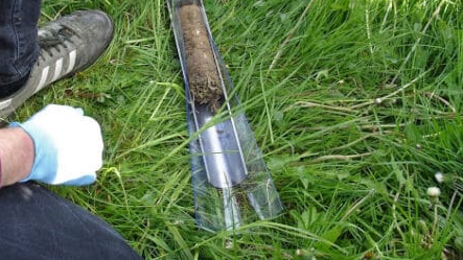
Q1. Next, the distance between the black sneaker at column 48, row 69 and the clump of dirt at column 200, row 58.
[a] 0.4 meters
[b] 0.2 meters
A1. [b] 0.2 meters

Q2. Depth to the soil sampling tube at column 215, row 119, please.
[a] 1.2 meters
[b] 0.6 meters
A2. [a] 1.2 meters

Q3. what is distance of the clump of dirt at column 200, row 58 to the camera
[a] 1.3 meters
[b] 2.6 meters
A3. [a] 1.3 meters

